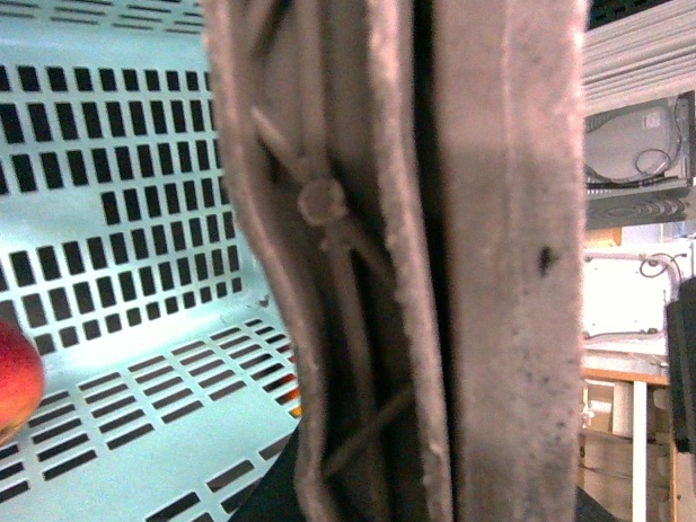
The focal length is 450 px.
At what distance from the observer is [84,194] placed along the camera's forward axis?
266 millimetres

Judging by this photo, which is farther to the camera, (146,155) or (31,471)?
(146,155)

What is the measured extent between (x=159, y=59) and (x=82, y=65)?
1.69 inches

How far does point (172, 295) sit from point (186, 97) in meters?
0.135

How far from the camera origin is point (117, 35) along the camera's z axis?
0.822 ft

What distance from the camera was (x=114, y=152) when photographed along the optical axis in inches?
10.66

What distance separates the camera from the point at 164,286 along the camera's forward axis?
1.031 ft

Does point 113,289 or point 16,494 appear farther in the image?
point 113,289

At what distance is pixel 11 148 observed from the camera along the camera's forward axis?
0.783 feet

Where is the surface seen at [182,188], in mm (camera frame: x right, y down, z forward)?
(-112, -49, 305)

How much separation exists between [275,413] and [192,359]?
0.081m

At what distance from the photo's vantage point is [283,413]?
26.8cm

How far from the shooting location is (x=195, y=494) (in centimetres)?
21.9

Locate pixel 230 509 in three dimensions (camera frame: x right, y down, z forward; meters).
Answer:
(-0.057, 0.119, 0.213)

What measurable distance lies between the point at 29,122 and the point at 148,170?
6.5 cm

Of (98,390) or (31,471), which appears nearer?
(31,471)

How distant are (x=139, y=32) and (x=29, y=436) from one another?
23.2 centimetres

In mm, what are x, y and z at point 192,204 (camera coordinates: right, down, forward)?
(-108, -39, 313)

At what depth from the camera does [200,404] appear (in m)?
0.273

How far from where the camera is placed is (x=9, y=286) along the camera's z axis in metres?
0.253

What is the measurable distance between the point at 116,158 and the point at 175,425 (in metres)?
0.163
